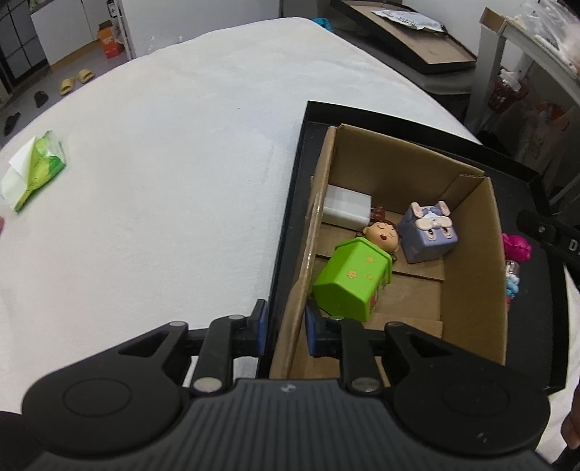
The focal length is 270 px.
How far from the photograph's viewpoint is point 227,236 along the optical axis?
0.262 m

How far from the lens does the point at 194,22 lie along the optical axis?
1.032m

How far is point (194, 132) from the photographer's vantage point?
0.328m

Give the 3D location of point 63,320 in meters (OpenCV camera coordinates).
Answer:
(-0.247, 0.087, 0.211)

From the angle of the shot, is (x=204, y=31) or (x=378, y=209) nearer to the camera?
(x=378, y=209)

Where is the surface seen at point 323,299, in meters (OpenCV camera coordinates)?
(0.028, 0.046, 0.210)

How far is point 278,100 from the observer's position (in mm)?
362

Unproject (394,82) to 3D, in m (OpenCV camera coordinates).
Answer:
(0.198, -0.293, 0.406)

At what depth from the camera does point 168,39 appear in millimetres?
1029

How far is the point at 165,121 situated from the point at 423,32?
2.695 ft

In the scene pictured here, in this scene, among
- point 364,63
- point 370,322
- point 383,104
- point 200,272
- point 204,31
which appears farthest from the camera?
point 204,31

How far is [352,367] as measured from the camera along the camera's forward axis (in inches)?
2.70

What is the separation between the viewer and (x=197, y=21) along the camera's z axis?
1035 mm

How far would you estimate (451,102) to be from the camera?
0.528 meters

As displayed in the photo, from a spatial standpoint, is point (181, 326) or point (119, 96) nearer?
point (181, 326)

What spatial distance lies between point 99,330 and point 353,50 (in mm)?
637

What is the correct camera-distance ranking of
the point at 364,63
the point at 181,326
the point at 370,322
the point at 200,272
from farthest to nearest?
the point at 364,63 > the point at 200,272 > the point at 370,322 > the point at 181,326

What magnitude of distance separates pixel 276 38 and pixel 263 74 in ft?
0.584

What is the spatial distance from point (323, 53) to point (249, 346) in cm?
55.0

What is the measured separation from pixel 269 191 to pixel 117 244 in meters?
0.180

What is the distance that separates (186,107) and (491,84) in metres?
0.602

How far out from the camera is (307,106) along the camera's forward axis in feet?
1.004

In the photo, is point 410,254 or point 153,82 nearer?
point 410,254
